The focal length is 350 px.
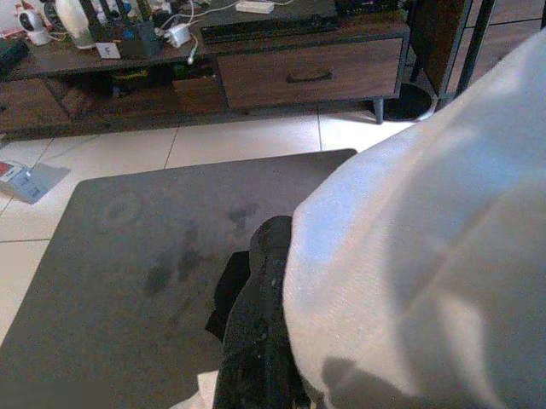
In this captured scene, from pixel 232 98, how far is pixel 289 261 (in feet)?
3.626

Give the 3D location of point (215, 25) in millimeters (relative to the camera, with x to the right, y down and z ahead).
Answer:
(-169, -521, 1019)

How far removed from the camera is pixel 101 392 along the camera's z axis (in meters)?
0.416

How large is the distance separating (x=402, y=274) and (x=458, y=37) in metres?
1.092

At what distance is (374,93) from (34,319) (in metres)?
1.033

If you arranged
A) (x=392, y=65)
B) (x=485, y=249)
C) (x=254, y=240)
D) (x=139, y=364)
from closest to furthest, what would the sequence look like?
1. (x=485, y=249)
2. (x=254, y=240)
3. (x=139, y=364)
4. (x=392, y=65)

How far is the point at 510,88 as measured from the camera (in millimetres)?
64

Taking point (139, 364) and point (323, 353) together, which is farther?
point (139, 364)

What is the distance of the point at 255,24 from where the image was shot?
1002mm

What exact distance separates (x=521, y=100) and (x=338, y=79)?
1.083 m

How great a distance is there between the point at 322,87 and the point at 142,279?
826mm

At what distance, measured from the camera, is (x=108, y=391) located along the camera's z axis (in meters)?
0.414

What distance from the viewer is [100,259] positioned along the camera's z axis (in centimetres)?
54.3

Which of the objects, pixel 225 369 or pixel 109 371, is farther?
pixel 109 371

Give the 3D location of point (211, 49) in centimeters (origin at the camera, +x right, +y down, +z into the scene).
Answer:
(-18.2, -44.9, 102.1)

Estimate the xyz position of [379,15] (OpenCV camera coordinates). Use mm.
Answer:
(310, -551, 1020)

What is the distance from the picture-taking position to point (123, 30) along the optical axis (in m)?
1.067

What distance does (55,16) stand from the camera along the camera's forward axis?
1.147 metres

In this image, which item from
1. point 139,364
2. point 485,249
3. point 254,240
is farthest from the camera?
point 139,364

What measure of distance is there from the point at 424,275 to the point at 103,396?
472 millimetres

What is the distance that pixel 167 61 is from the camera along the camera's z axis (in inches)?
40.68

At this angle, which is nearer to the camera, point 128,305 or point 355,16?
point 128,305

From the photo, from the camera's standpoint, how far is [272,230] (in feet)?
0.290
